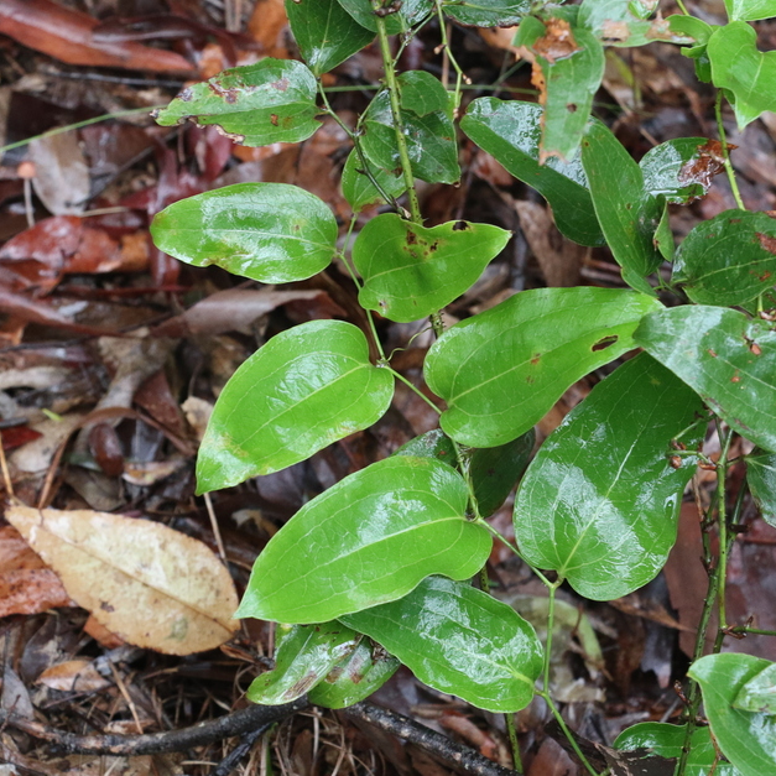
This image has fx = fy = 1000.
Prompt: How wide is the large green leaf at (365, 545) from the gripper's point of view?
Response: About 4.8 cm.

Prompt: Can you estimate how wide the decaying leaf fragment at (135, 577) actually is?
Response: About 4.4 cm.

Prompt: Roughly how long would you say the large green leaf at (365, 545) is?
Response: About 6.8 cm.

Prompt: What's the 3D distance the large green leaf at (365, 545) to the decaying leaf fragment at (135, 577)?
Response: About 14.6 cm.

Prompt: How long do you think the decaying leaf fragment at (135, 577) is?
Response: About 9.8 cm.

